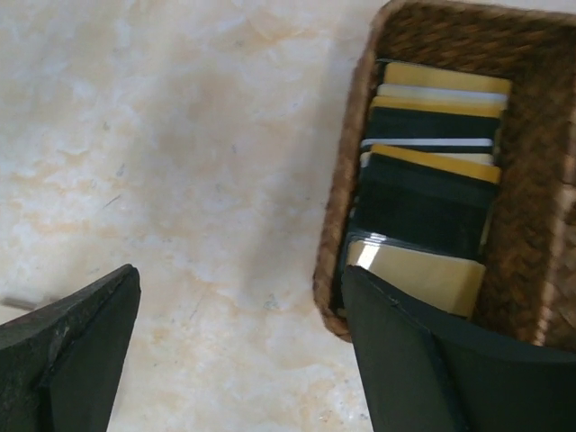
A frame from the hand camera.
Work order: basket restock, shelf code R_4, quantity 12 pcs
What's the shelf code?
The shelf code is R_4.

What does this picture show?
A dark two-fingered gripper is over a beige marbled surface, beside a brown woven-looking basket holding flat dark green, yellow and pale items.

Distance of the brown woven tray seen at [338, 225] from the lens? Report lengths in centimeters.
21.1

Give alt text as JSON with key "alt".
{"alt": "Dark gripper fingers near a brown basket of flat items on a beige marbled surface"}

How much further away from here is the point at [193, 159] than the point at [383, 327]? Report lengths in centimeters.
18.6

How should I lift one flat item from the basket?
Grip its edges gently, pull up

